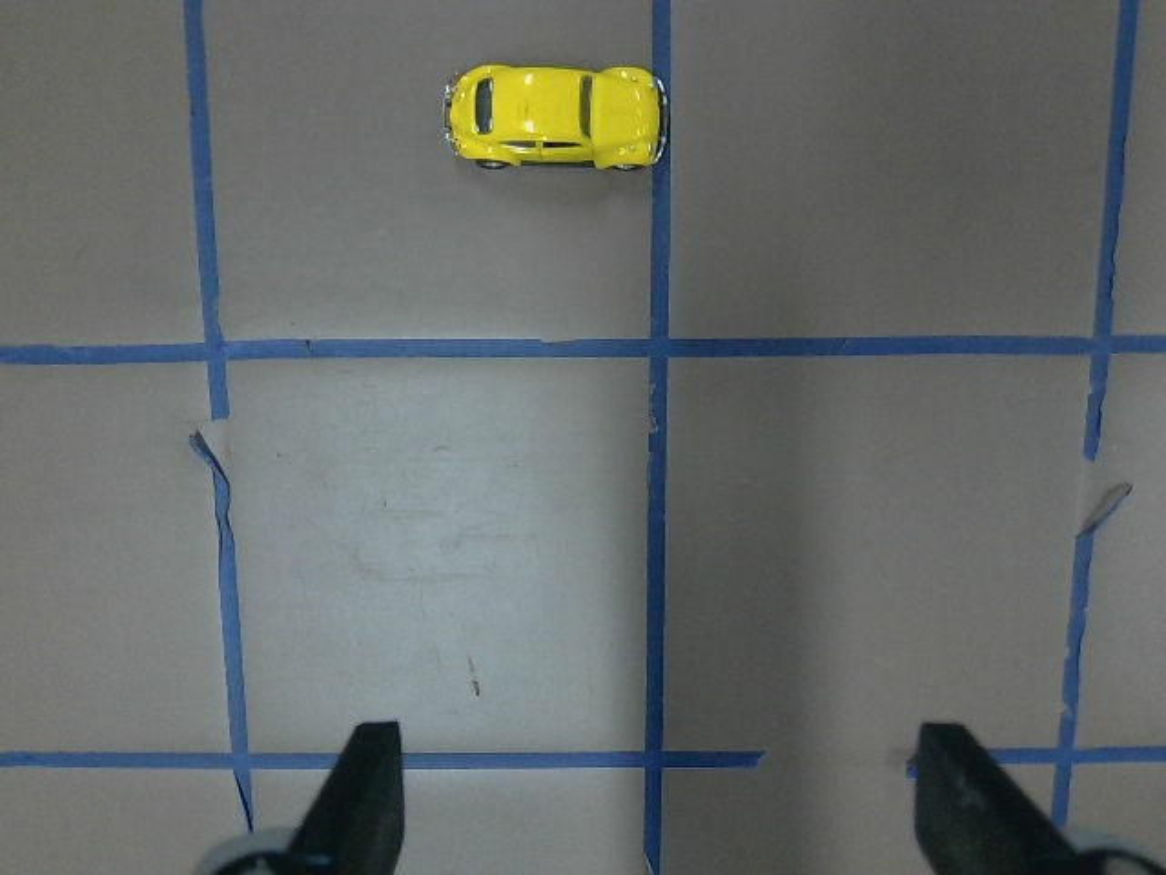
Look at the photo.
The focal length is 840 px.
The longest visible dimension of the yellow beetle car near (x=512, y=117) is 4.4 in.
